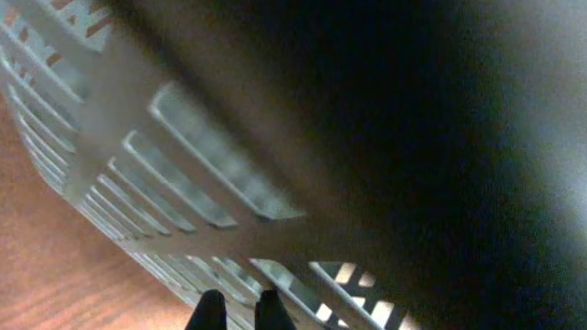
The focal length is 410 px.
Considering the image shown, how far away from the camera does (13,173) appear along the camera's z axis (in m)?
0.24

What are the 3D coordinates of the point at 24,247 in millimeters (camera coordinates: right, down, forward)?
(-163, 50, 230)

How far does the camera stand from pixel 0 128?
23.8cm

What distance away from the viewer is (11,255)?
225 millimetres

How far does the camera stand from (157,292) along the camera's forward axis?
268 mm

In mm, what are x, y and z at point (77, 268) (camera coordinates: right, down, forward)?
(-137, 65, 244)

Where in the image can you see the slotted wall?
[172,156]

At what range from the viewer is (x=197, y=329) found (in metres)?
0.07

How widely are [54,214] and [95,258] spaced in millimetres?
38

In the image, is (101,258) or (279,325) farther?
(101,258)

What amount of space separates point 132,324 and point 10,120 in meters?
0.15

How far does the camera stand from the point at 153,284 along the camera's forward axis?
10.54 inches

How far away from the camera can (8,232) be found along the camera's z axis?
0.23 meters

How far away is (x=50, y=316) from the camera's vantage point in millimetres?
229

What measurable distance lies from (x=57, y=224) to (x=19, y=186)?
3.3 centimetres

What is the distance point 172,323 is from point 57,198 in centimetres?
11.2
